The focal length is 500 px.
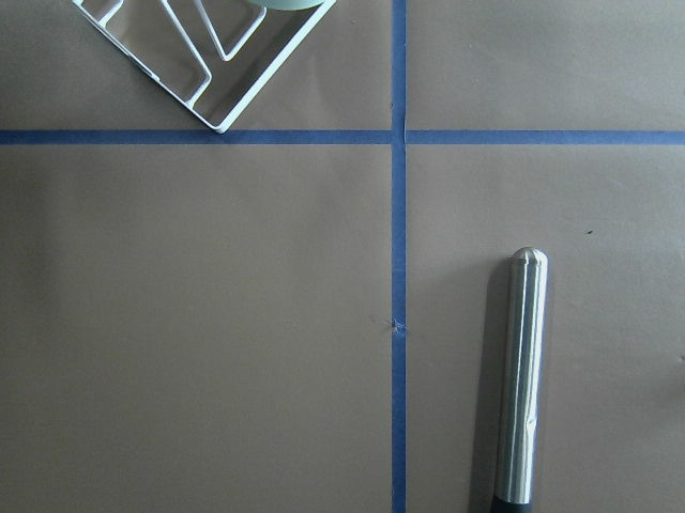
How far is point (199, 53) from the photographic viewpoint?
13.17 inches

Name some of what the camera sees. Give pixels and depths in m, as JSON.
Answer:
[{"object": "steel muddler", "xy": [519, 385], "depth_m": 0.337}]

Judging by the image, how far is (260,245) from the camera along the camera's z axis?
343 millimetres

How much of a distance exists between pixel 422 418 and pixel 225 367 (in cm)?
14.3

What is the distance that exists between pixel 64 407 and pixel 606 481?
0.387 m

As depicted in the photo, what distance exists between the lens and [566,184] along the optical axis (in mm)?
349

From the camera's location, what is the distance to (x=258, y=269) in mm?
344

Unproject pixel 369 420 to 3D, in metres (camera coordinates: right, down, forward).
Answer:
(0.019, 0.114, 0.351)

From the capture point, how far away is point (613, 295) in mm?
353

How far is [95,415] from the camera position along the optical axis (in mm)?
344

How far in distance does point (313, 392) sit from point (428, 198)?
0.519 ft

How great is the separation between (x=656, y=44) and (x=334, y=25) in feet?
0.740

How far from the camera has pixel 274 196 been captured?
342 millimetres

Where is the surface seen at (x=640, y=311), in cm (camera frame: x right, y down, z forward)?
(21.2, 3.7, 35.4)

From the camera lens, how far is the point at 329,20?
13.33 inches
